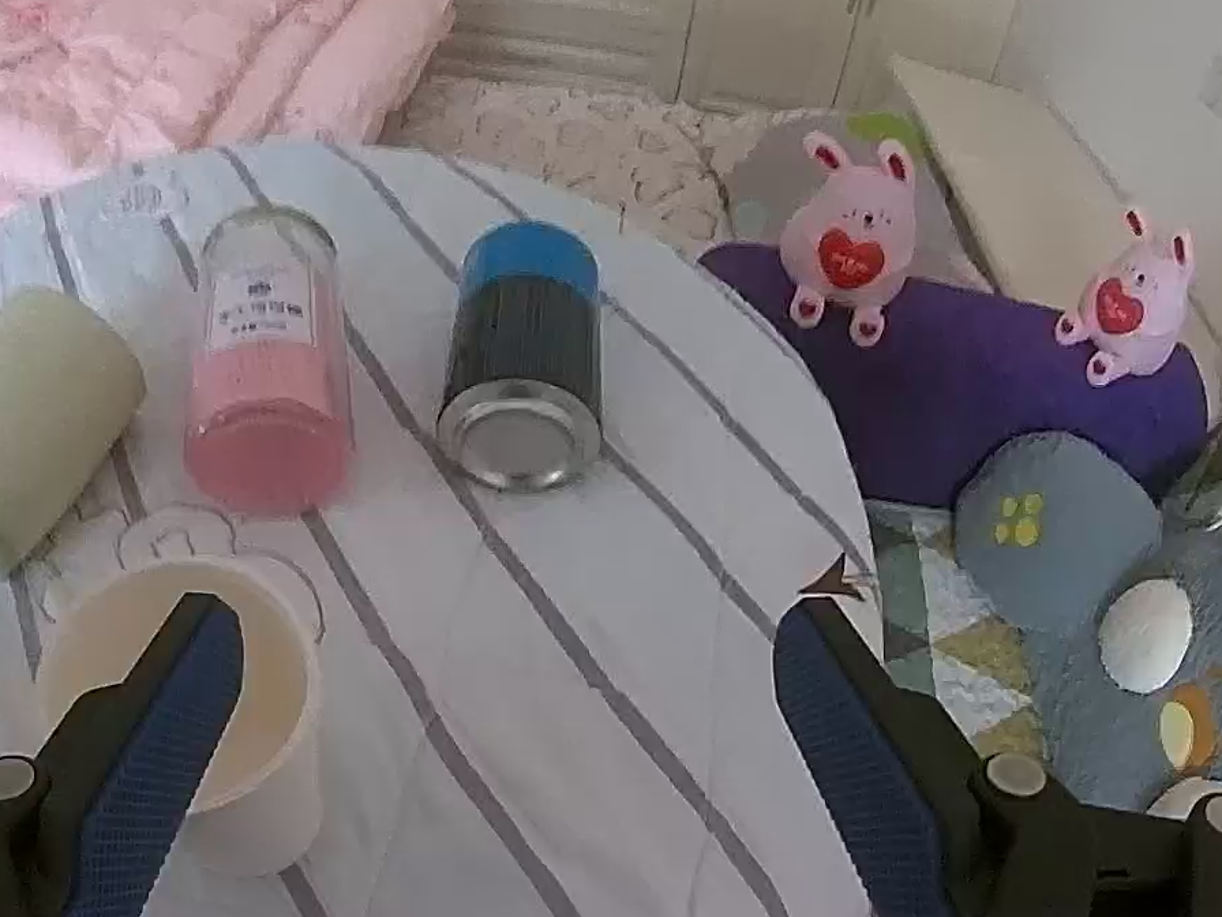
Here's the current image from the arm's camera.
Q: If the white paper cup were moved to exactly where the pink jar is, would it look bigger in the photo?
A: no
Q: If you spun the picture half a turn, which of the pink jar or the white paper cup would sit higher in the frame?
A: the white paper cup
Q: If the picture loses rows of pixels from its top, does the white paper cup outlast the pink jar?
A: yes
